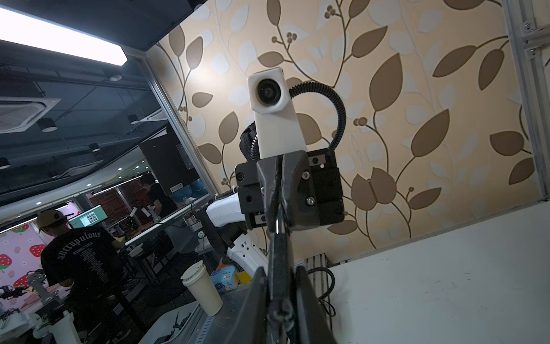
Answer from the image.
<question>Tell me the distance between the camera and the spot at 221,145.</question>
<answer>Approximately 736 millimeters.</answer>
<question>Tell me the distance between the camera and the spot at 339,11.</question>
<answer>Approximately 571 millimeters.</answer>
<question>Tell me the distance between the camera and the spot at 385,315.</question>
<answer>Approximately 485 millimeters.</answer>
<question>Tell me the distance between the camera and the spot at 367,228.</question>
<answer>Approximately 728 millimeters.</answer>
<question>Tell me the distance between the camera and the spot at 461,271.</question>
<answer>Approximately 493 millimeters.</answer>
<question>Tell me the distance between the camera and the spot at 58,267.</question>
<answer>Approximately 1736 millimeters.</answer>
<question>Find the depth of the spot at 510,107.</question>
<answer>It's about 568 millimeters away.</answer>
